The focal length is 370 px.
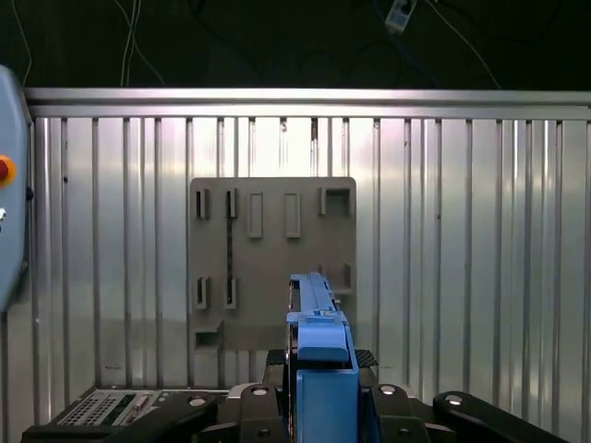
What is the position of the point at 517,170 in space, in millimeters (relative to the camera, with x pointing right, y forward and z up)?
(293, 474, 72)

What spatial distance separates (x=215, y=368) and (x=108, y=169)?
11.42 inches

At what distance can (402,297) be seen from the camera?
1.553 feet

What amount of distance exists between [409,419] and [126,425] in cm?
37.9

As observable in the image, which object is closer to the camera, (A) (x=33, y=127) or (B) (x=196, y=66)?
(A) (x=33, y=127)

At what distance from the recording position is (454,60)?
129.9 cm

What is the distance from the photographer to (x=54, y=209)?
463 millimetres

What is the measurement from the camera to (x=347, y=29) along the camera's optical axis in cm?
129.6

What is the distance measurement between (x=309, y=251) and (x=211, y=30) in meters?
1.155

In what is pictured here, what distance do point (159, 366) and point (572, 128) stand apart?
0.622 meters

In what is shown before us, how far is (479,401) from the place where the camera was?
10.7 cm

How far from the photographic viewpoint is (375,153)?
0.475 metres

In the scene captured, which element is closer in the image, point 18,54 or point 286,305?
point 286,305

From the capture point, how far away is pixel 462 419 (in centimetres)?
10.4

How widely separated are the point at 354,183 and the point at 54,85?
52.60 inches

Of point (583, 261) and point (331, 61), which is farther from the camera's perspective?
point (331, 61)

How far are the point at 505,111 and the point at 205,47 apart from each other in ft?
3.711

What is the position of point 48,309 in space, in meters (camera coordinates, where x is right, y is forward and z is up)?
(-0.316, 0.468, -0.108)

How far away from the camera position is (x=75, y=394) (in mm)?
470

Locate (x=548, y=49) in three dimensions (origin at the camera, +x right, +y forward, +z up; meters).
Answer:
(0.918, 1.301, 0.634)

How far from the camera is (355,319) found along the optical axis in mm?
472
